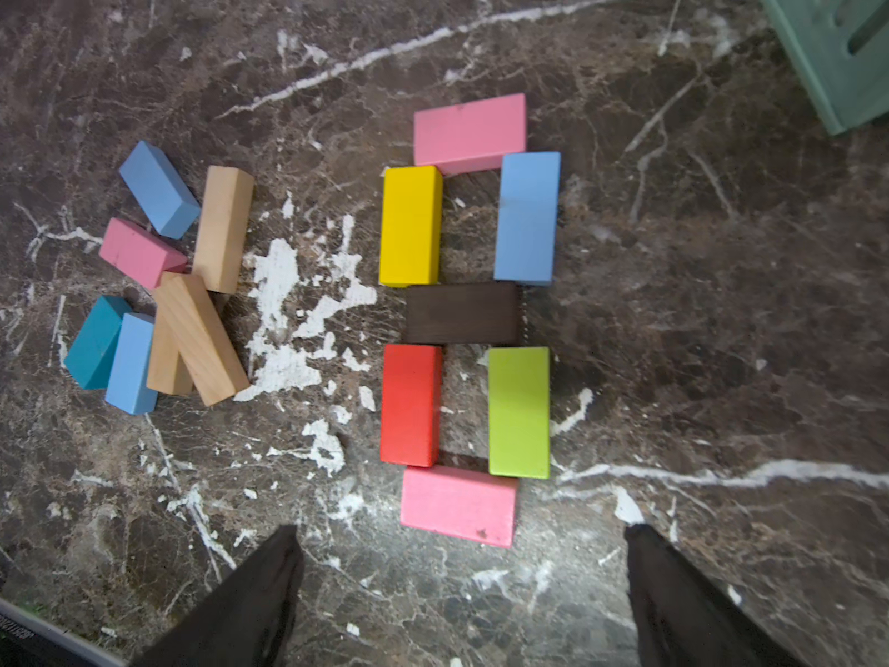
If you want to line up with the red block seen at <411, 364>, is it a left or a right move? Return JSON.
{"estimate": "left"}
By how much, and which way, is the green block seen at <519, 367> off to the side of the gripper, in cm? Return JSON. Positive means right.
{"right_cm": 2.7}
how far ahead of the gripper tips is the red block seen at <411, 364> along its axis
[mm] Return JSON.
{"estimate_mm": 111}
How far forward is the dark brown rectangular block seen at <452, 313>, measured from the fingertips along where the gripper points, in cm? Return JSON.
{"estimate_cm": 11.8}
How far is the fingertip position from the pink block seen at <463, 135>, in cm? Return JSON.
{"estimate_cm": 18.0}
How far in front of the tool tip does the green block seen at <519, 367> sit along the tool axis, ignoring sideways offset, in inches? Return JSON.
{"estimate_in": 3.8}
